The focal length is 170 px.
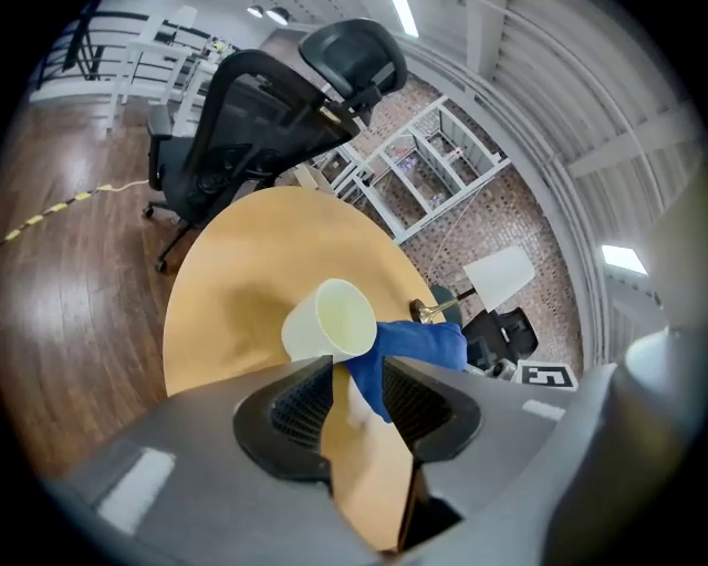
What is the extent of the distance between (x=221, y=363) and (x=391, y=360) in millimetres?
159

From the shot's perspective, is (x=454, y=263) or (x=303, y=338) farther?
(x=454, y=263)

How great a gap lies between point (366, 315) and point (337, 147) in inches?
95.84

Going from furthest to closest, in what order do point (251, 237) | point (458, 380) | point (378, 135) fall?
point (378, 135), point (251, 237), point (458, 380)

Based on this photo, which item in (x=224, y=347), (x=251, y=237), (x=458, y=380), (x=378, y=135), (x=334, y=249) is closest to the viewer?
(x=458, y=380)

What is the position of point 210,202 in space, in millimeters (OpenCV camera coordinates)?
(-544, -281, 477)

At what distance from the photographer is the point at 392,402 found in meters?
0.10

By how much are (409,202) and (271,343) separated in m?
2.42

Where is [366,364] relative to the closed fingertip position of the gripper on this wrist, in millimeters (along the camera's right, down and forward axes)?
(5, 57, 89)

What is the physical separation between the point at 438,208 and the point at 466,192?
1.029 feet

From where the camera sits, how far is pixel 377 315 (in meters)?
0.37

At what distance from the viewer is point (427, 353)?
17.1cm

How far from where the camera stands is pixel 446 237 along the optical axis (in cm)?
207.9

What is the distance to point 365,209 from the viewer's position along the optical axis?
240.9 centimetres

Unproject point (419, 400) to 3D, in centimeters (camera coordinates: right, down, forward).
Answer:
(3.3, 6.4, 7.2)

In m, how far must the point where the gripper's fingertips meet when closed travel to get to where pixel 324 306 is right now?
0.11

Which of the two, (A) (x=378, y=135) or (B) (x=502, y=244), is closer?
(B) (x=502, y=244)

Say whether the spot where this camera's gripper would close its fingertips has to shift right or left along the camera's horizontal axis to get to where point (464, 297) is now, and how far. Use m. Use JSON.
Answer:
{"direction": "right", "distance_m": 0.327}

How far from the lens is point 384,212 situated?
70.71 inches

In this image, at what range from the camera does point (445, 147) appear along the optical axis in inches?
68.26

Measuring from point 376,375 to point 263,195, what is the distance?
14.75 inches

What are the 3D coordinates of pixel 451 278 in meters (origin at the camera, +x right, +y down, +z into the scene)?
(1.354, 0.005, 2.181)

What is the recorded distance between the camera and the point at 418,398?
73 mm

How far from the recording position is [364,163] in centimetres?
169.1

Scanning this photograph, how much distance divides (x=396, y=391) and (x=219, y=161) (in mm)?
714

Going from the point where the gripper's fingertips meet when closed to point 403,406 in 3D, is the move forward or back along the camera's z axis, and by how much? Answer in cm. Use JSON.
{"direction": "back", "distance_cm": 2.3}
